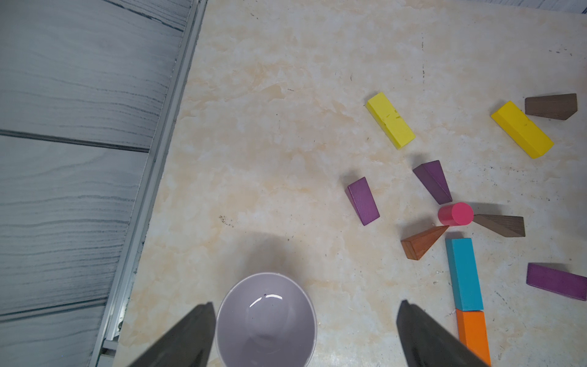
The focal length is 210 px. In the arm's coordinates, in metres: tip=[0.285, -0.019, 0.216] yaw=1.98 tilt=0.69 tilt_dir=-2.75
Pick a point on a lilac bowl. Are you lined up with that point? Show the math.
Lilac bowl: pixel (267, 320)
Where the gripper would land if lowered vertically: (299, 264)
Gap right in the picture ~ -0.044 m
Gap up in the picture ~ -0.067 m
Picture right, in the arm's axes = (cos(yaw), sin(yaw)) = (cos(1.98), sin(1.98)) = (-0.398, 0.917)
Picture up, in the arm's axes = (-sin(yaw), cos(yaw)) = (-0.917, -0.398)
Move = gap right * picture right + gap up * picture up = -0.044 * (-0.398, 0.917) + (-0.067) * (-0.917, -0.398) = (0.079, -0.014) m
New position = tip + move = (0.285, -0.019) + (0.079, -0.014) = (0.364, -0.033) m
Distance to move = sqrt(0.079**2 + (-0.014)**2) = 0.080 m
Lined up (within 0.02 m)? 0.080 >= 0.02, so no
